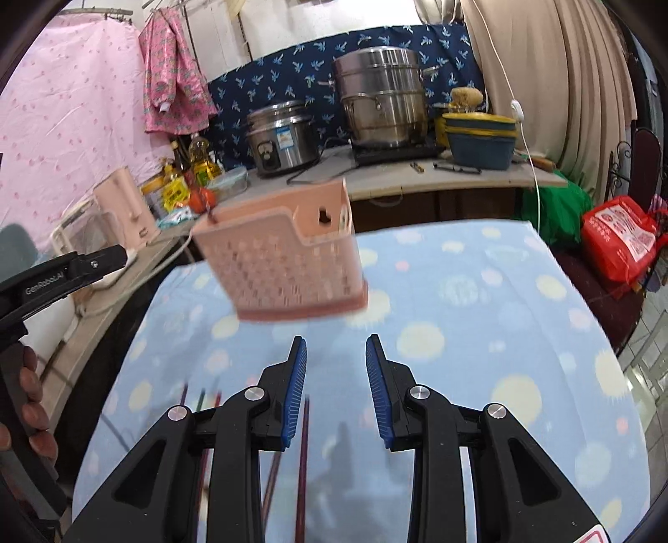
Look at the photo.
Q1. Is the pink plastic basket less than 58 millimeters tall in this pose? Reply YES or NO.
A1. NO.

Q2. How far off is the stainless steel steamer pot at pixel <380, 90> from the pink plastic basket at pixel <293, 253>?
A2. About 598 millimeters.

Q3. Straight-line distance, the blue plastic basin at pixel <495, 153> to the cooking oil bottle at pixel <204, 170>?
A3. About 994 millimeters.

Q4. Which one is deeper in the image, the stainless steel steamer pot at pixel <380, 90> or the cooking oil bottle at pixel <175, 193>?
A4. The cooking oil bottle.

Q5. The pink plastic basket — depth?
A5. About 264 millimeters.

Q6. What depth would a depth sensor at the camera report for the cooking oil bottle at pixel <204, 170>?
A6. About 859 millimeters.

